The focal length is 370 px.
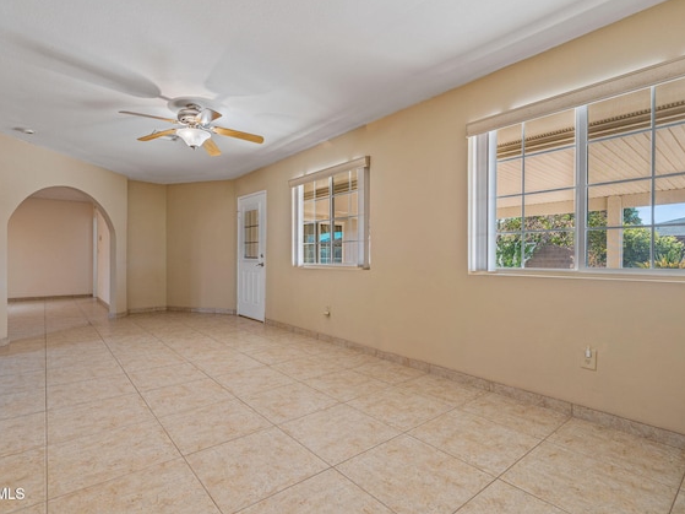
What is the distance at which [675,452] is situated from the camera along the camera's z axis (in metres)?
2.12

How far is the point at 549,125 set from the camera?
2782mm

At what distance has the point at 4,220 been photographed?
4.21 metres

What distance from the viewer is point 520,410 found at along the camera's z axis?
2663 millimetres

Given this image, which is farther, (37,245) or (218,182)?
(37,245)

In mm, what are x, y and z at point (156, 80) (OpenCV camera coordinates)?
(-1548, -1464, 2990)

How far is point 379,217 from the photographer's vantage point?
395 cm

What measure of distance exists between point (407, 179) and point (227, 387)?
2506mm

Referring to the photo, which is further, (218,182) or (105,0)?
(218,182)

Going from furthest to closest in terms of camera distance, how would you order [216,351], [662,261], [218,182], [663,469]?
1. [218,182]
2. [216,351]
3. [662,261]
4. [663,469]

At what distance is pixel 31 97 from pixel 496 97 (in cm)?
410

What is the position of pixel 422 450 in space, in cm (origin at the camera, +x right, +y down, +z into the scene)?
(44, 108, 209)

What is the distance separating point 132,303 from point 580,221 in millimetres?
6866

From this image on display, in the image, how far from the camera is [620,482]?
1.85 m

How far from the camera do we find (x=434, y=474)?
188 cm

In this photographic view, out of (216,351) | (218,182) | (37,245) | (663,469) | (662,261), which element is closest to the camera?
(663,469)

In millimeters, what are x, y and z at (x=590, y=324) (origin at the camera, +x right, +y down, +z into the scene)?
(1614, 440, 2478)

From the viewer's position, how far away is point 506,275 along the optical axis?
2.90 metres

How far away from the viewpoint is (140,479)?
1.76 m

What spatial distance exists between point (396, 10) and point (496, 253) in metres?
1.94

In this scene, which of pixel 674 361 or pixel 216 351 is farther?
pixel 216 351

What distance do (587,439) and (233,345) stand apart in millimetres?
3535

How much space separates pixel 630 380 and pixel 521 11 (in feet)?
7.71
